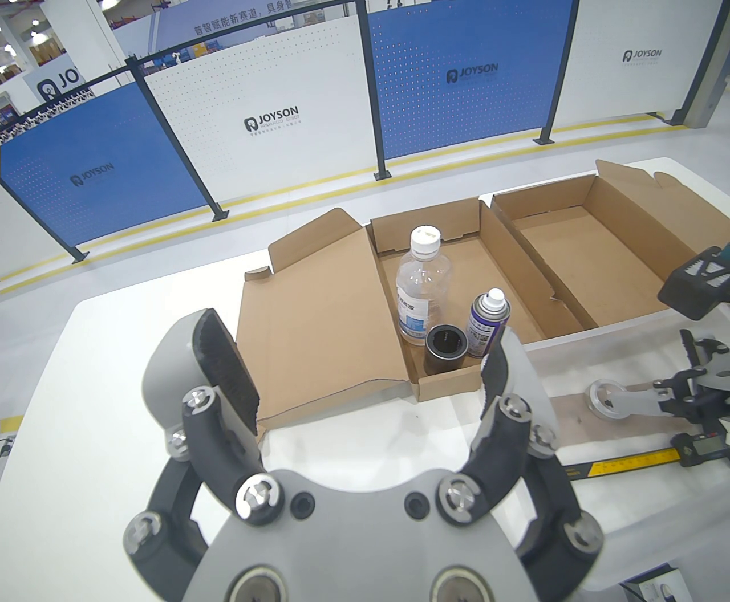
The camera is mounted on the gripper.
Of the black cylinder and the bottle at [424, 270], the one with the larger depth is the black cylinder.
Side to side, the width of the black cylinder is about 47 mm.
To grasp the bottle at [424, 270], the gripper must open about 61 mm.
